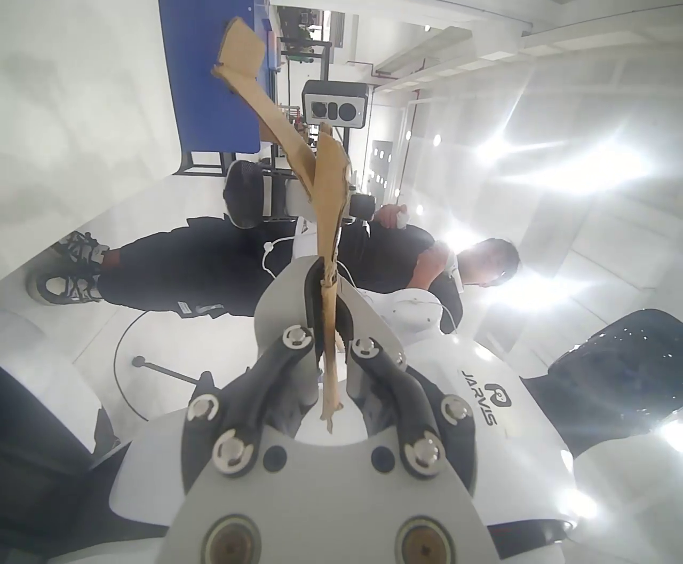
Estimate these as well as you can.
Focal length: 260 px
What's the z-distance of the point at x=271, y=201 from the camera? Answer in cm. Roughly 25.5 cm from the viewpoint.
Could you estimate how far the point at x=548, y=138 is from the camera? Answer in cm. 413.8 cm.
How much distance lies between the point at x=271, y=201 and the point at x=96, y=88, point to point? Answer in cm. It's about 28.0 cm.
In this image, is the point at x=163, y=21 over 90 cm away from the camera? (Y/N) N
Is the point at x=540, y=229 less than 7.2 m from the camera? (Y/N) Y
